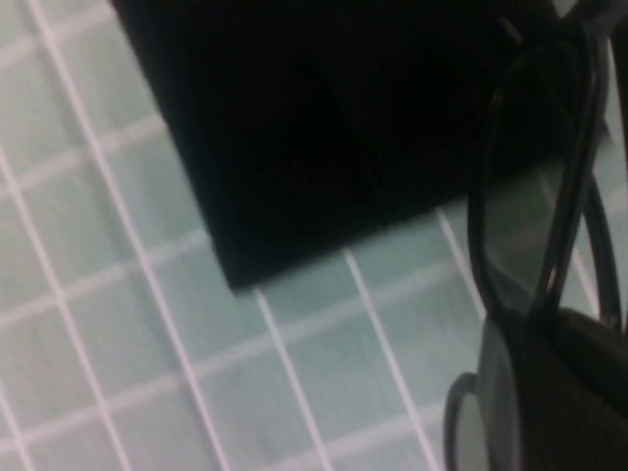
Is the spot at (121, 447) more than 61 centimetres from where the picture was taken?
no
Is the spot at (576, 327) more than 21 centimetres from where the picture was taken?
no
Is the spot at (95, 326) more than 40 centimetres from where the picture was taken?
no
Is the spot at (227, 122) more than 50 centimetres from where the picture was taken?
no
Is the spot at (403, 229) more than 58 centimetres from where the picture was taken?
no
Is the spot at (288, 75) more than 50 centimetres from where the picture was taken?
no
